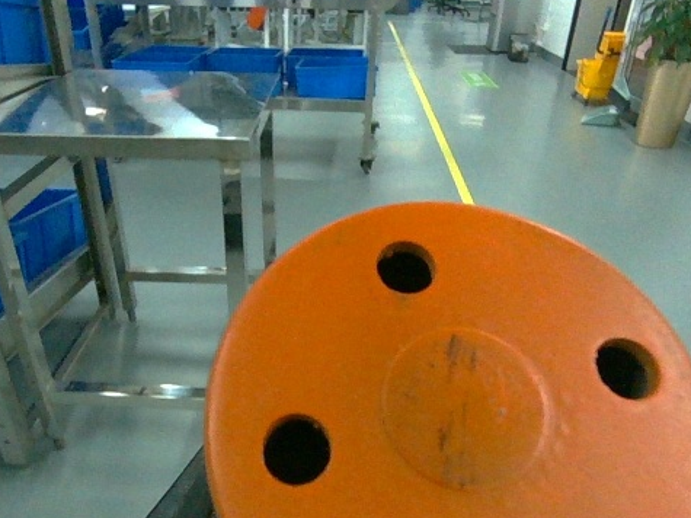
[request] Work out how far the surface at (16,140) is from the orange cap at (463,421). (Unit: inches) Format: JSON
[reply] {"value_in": 43.5}
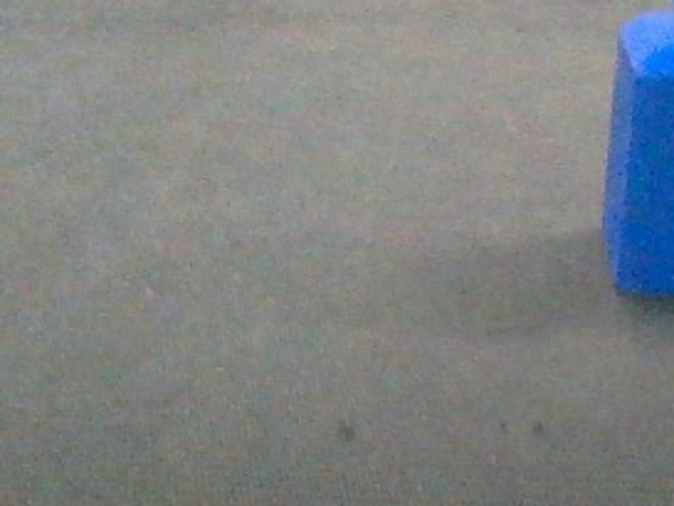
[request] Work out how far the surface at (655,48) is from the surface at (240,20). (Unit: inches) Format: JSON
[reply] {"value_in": 15.0}
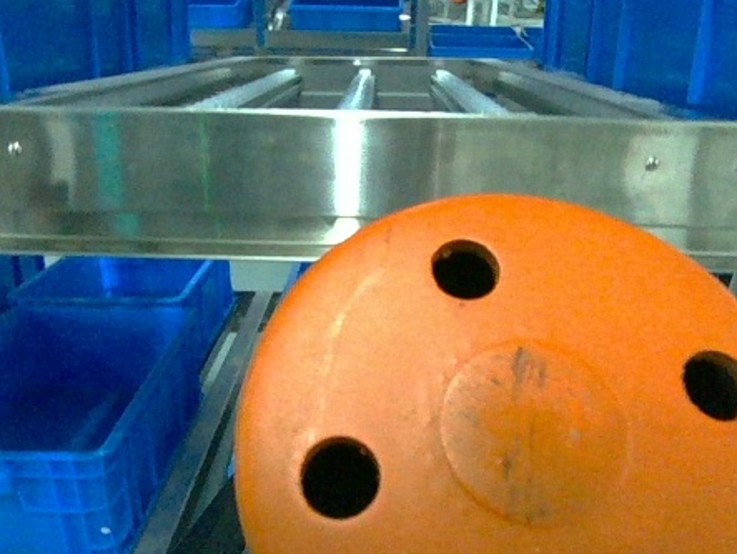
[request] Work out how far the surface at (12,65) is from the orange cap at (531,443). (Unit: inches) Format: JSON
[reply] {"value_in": 25.0}
